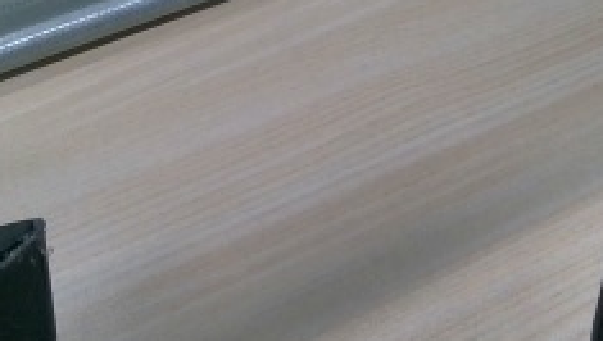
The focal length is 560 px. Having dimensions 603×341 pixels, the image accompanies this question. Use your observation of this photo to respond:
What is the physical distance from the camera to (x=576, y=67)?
0.172 metres

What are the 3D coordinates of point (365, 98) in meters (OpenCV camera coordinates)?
(0.018, -0.020, 0.163)

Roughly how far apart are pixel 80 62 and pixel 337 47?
3.08 inches

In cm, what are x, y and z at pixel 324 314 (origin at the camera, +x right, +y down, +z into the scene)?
(0.5, 3.3, 12.7)

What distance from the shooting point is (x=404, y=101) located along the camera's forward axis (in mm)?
163

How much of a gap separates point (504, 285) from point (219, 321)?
0.221 feet

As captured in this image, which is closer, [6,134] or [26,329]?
[26,329]

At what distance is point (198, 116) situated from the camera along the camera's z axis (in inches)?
6.22

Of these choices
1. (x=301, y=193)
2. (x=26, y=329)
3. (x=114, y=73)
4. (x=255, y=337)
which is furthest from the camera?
(x=114, y=73)

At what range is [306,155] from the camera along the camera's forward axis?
5.97 inches

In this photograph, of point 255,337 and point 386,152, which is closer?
point 255,337

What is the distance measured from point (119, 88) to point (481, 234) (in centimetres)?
10.8

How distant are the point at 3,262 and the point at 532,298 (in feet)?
0.366

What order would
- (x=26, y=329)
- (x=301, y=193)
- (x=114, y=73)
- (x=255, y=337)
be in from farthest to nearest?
(x=114, y=73), (x=301, y=193), (x=255, y=337), (x=26, y=329)

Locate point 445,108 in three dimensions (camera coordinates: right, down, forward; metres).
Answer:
(0.040, -0.017, 0.162)

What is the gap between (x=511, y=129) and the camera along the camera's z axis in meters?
0.158

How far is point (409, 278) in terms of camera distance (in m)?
0.132

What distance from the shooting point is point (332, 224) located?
0.140m

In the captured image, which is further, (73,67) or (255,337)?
(73,67)

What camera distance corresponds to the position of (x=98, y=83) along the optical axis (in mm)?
164

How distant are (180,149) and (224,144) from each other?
0.47 inches

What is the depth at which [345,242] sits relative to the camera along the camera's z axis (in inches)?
5.40
